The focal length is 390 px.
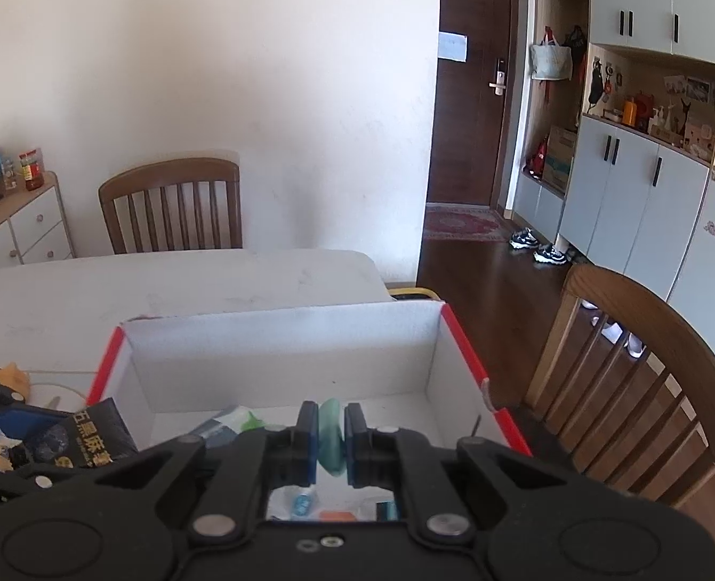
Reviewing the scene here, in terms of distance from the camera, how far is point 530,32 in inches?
85.58

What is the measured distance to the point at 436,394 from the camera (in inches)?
13.68

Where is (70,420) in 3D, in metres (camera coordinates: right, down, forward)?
(-0.129, 0.057, 0.138)

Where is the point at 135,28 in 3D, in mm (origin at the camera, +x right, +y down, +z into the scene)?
(-641, -805, 859)

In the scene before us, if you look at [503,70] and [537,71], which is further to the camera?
[503,70]

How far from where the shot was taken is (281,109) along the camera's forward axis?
1.09m

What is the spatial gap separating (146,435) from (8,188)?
1.34 metres

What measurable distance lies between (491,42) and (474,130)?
716 mm

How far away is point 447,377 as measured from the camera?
31.8 centimetres

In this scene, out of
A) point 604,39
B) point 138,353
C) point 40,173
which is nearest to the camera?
point 138,353

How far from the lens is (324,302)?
1.685ft

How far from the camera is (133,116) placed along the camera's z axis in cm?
100.9

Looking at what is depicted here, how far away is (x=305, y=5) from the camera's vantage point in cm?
92.2

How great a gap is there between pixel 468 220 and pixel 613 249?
3.890ft

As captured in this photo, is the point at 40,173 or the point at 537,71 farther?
the point at 537,71

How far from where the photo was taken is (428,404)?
1.199 feet

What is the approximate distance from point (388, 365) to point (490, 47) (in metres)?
2.91

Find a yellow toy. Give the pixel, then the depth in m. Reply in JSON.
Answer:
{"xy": [14, 375], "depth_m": 0.296}
